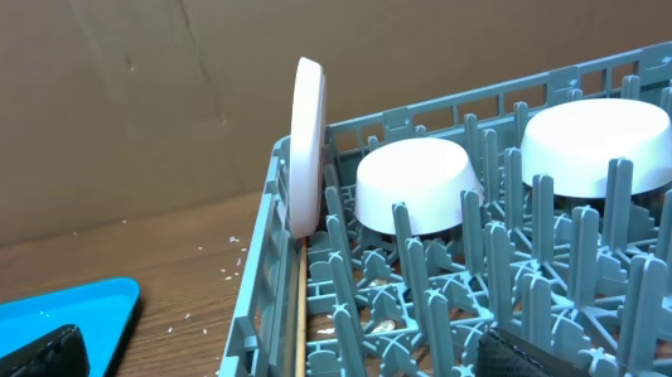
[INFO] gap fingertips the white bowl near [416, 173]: 28.2cm
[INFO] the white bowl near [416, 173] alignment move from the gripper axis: 11.4cm to the right and 5.3cm down
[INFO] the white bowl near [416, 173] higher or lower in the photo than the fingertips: higher
